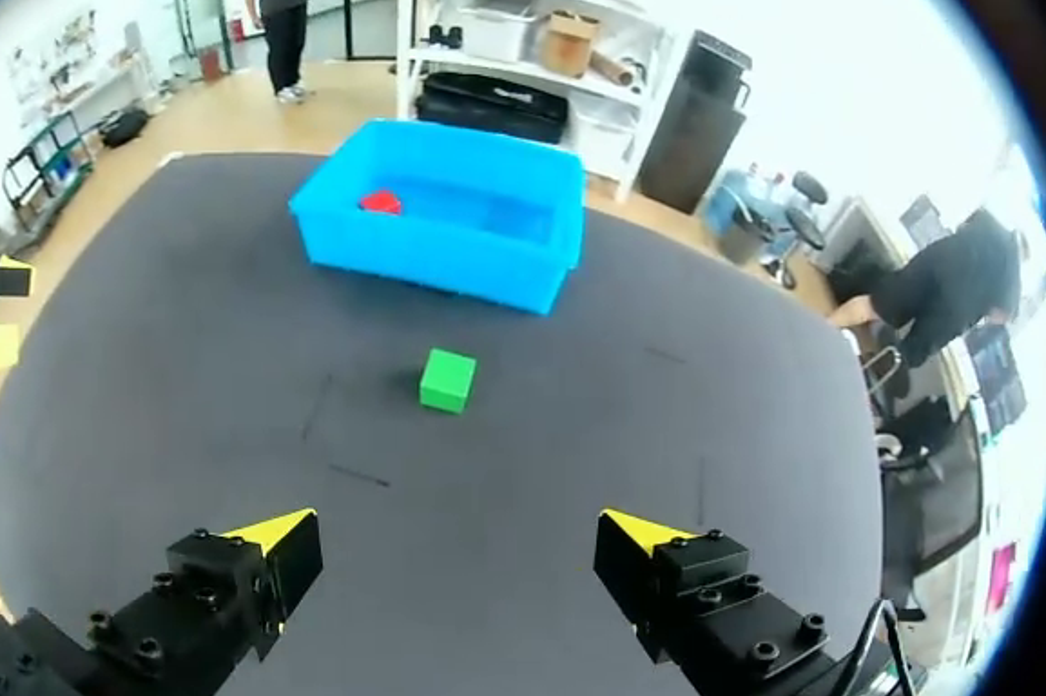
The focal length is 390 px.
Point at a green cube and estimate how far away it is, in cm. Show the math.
Pixel: (445, 388)
Edges: (439, 408), (454, 354)
Size in pixels = √((454 - 439)² + (408 - 354)²) = 56 px
True size ≈ 3.7 cm
Depth = focal length × true size / size in pixels = 390 × 3.7 / 56 = 25.8 cm
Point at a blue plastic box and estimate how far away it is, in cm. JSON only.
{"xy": [437, 169], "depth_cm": 36.5}
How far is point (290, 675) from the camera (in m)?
0.172
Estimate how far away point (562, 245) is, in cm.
28.4
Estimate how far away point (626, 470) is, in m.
0.261
